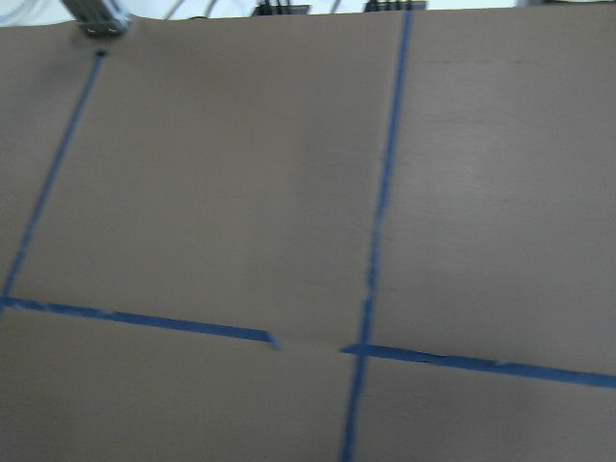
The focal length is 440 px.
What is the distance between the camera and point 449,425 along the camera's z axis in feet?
1.200

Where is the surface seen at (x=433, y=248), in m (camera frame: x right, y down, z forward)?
(0.118, 0.018, 0.423)

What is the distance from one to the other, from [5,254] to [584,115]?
64.4 centimetres

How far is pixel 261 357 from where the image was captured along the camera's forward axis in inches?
16.28

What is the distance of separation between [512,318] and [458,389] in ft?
0.256

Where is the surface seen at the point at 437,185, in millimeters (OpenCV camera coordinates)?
(129, -44, 447)

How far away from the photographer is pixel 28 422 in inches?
16.88

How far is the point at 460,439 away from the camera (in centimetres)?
36.1

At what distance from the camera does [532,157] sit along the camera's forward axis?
1.442 ft

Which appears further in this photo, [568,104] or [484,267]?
[568,104]

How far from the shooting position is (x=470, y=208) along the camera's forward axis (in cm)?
43.2

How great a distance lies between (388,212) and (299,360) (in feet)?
0.548

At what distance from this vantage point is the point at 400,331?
0.400 m

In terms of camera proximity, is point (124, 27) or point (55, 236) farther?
point (124, 27)

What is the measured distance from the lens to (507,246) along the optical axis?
1.350 ft

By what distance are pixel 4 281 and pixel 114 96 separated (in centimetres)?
25.6

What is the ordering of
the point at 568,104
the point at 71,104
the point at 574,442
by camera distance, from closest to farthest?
the point at 574,442 → the point at 568,104 → the point at 71,104

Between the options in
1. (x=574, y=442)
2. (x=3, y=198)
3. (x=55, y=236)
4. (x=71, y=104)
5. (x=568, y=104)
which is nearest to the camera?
(x=574, y=442)

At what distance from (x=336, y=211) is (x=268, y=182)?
8.4 centimetres

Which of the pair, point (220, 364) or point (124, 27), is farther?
point (124, 27)

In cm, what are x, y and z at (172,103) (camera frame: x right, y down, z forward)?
(-16.8, -15.5, 54.8)

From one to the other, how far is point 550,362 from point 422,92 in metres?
0.297

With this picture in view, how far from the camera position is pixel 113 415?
1.368ft
